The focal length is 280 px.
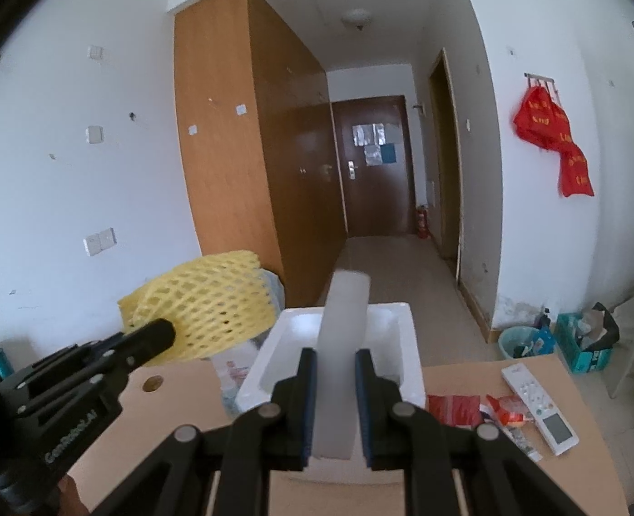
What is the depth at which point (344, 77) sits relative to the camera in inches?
129.73

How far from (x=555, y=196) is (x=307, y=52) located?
2.677 metres

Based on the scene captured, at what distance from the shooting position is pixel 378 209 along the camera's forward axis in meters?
3.817

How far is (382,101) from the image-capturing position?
130.19 inches

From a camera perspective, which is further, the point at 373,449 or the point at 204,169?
the point at 204,169

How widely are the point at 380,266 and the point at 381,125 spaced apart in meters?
1.994

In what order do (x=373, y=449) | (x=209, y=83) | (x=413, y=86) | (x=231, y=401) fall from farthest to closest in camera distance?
(x=413, y=86), (x=209, y=83), (x=231, y=401), (x=373, y=449)

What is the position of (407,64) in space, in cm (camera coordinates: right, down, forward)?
(117.4, -270.8, 301.7)

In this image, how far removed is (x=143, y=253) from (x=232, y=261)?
1.395m

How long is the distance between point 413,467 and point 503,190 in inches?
57.72

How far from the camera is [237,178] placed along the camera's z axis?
1.549 m

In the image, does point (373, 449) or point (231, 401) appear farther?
point (231, 401)

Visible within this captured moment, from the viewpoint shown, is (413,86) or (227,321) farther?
(413,86)

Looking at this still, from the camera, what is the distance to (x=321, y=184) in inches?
109.16

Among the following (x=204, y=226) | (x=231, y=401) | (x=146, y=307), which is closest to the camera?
(x=146, y=307)

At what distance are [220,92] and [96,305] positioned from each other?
1.321 meters

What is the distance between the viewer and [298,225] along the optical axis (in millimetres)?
2011

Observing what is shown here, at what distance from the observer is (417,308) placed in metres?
1.986

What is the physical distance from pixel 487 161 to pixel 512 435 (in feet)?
4.868

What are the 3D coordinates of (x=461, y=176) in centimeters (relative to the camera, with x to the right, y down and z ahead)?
(107.3, -64.1, 184.6)

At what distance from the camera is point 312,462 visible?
24.3 centimetres

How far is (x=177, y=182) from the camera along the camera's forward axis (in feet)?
5.083

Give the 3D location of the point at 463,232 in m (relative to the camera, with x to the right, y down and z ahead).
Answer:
(1.136, -0.224, 1.966)
